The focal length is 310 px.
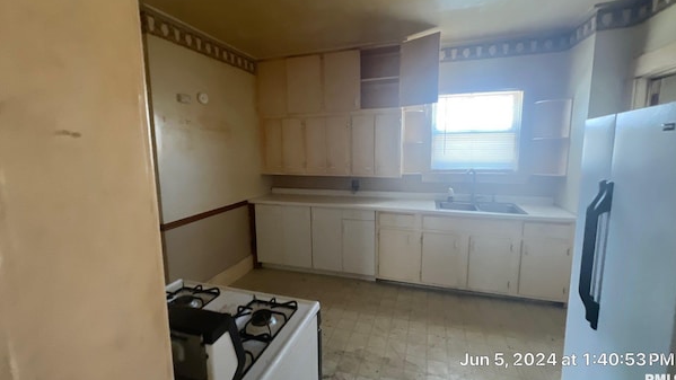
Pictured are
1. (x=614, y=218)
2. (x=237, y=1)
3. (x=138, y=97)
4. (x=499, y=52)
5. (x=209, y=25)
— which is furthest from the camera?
(x=499, y=52)

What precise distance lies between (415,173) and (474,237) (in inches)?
37.1

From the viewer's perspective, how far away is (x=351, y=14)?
242 cm

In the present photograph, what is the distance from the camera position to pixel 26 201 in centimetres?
34

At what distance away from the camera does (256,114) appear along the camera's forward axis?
3670mm

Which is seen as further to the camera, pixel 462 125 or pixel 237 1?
pixel 462 125

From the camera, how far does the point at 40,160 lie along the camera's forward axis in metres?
0.35

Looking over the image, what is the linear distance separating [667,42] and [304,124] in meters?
2.98

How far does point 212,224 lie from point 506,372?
8.77 feet

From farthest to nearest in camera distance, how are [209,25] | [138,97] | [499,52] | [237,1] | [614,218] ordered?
[499,52] > [209,25] > [237,1] > [614,218] > [138,97]

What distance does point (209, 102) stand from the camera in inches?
114

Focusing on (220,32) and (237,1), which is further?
(220,32)

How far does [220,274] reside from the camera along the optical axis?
315cm

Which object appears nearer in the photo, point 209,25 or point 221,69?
point 209,25

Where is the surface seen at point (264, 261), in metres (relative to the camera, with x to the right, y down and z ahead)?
(-0.87, 0.84, 3.63)

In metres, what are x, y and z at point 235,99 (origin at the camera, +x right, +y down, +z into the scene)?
(-1.10, -0.97, 3.27)

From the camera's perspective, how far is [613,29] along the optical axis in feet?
7.76

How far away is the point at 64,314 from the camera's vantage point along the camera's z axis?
0.38 meters

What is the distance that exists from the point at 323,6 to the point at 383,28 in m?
0.69

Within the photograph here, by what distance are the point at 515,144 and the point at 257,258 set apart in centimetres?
308

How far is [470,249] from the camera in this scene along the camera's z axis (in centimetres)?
290

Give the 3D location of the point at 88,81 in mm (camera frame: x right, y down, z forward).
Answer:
(-333, -145, 407)

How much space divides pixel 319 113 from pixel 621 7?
2.62 metres
